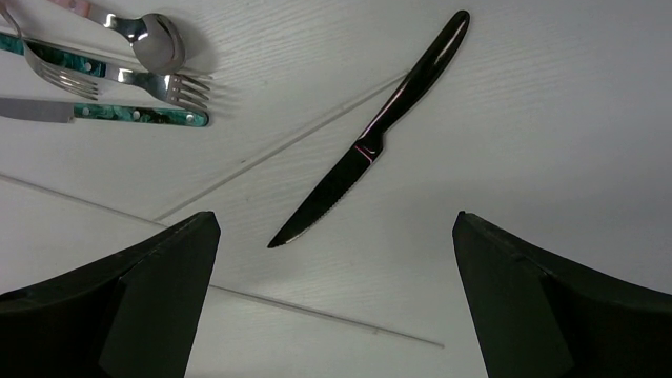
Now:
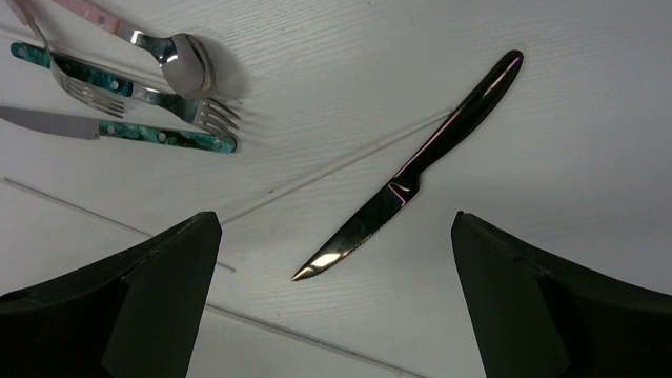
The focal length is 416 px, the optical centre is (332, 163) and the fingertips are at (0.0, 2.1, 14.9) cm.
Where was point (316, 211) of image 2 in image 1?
[287, 177]
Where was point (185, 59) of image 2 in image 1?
[155, 36]
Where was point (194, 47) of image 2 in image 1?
[164, 26]
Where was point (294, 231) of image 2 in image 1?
[268, 198]
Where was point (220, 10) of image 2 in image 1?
out of view
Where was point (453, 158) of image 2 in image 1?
[413, 116]
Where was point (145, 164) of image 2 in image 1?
[121, 144]
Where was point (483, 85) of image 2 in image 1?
[436, 46]
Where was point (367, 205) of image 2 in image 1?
[335, 168]
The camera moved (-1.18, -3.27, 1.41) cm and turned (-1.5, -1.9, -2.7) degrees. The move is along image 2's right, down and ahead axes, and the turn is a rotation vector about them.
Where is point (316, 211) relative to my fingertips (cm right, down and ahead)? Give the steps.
In image 1: (287, 177)
Lens distortion: small
Without the rotation = (287, 177) rotated by (1.5, 1.9, 2.7) degrees = (301, 164)
Parallax in y = 164 − 211 = -47 px
Pixels from centre = 164 − 163 = 1 px
Depth = (focal length × move down − pixels from centre × move ahead) ÷ parallax = (416 × (-3.27) − 1 × 1.41) ÷ (-47) = (-1360.32 − 1.41) ÷ (-47) = -1361.73 ÷ (-47) = 29.0 cm
Right of the camera = (x − centre x) × depth ÷ focal length = (316 − 332) × 29.0 ÷ 416 = -1.1 cm
Down from the camera = (y − centre y) × depth ÷ focal length = (211 − 163) × 29.0 ÷ 416 = 3.3 cm
Offset = (right, down, depth) − fingertips = (-1.1, 3.3, 29.0) − (0.0, 2.1, 14.9) = (-1.1, 1.2, 14.1) cm
Between the fingers? no
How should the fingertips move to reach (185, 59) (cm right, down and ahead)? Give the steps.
In image 1: (155, 36)
Lens distortion: small
Without the rotation = (155, 36) rotated by (1.5, 1.9, 2.7) degrees = (176, 18)
Parallax in y = 18 − 59 = -41 px
Pixels from centre = 18 − 163 = -145 px
Depth = (focal length × move down − pixels from centre × move ahead) ÷ parallax = (416 × (-3.27) − (-145) × 1.41) ÷ (-41) = (-1360.32 − (-204.45)) ÷ (-41) = -1155.87 ÷ (-41) = 28.2 cm
Right of the camera = (x − centre x) × depth ÷ focal length = (185 − 332) × 28.2 ÷ 416 = -10.0 cm
Down from the camera = (y − centre y) × depth ÷ focal length = (59 − 163) × 28.2 ÷ 416 = -7.0 cm
Offset = (right, down, depth) − fingertips = (-10.0, -7.0, 28.2) − (0.0, 2.1, 14.9) = (-10.0, -9.1, 13.3) cm
Between the fingers? no
